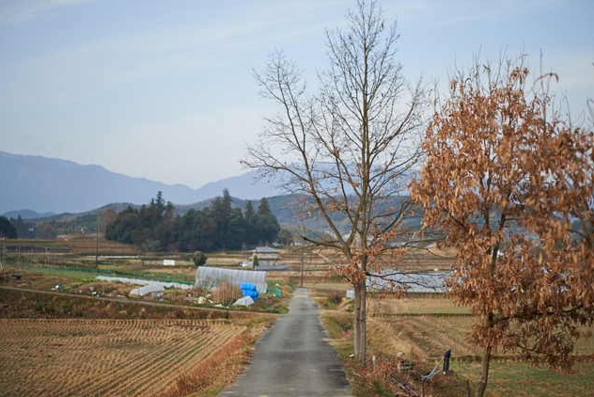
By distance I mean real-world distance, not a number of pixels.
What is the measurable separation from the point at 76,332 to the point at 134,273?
33545 mm

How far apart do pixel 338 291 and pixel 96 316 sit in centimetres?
2955

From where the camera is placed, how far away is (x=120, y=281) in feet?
173

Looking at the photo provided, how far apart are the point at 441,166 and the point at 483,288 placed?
225cm

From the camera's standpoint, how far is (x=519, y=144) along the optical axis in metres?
7.76

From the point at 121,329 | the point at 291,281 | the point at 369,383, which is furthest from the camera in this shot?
the point at 291,281

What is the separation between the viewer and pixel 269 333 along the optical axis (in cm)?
2723

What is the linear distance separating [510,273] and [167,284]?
167 feet

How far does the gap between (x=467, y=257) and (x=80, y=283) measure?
50020 mm

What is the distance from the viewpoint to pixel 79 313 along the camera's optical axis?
132ft

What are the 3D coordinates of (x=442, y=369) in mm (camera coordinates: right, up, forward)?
(5391, -6329, 17008)

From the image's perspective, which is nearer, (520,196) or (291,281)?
(520,196)

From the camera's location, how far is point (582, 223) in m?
5.67

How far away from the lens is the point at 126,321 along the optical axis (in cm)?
3766

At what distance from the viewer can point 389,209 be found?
14.5 meters

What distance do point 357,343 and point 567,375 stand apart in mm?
10231

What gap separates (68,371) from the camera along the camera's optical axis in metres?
20.4

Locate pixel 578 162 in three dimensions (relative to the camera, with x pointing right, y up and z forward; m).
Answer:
(3.38, 0.43, 5.47)

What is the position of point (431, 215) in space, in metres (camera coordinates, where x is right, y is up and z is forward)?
(2.45, -0.32, 8.32)

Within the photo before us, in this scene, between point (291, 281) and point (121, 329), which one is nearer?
point (121, 329)

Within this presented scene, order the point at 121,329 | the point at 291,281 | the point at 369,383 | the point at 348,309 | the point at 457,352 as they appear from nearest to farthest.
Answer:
1. the point at 369,383
2. the point at 457,352
3. the point at 121,329
4. the point at 348,309
5. the point at 291,281

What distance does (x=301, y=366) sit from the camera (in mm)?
16389

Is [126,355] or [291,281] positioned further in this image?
[291,281]
